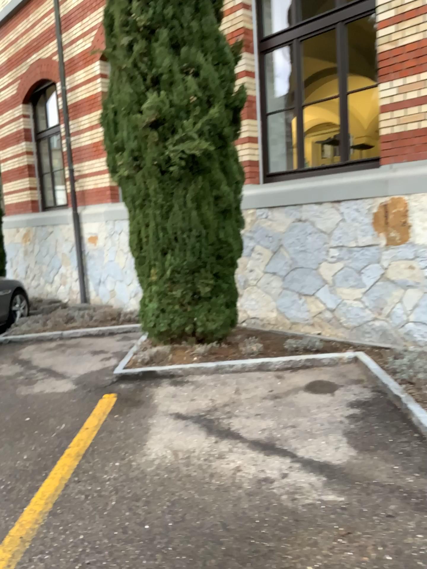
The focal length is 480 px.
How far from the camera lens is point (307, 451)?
9.45 ft

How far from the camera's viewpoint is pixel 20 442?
11.1 ft

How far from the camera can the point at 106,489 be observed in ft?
8.72

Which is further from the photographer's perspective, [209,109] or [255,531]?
[209,109]

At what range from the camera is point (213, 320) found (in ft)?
15.8

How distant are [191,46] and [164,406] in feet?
10.5

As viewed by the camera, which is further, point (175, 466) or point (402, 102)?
point (402, 102)

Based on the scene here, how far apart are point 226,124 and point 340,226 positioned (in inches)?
61.6

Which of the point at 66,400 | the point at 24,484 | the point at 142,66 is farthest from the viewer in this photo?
the point at 142,66

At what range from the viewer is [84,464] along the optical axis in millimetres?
2953

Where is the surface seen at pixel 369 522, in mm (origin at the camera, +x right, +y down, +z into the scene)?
(713, 1112, 2170)

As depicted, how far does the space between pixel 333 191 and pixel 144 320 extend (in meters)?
2.38

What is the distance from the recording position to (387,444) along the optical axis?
287 centimetres

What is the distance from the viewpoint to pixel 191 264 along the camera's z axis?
15.2 ft

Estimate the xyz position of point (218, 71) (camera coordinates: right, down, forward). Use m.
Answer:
(0.05, -1.99, 4.59)

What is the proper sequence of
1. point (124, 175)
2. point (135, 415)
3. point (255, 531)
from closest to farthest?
1. point (255, 531)
2. point (135, 415)
3. point (124, 175)

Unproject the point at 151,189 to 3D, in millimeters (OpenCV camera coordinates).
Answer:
(-590, -860, 4586)

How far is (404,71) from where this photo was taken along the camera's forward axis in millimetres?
4410

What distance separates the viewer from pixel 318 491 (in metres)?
2.44

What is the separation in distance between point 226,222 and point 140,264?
3.23 ft

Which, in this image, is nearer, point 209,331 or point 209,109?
point 209,109

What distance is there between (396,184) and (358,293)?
114cm

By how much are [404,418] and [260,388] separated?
1211 mm
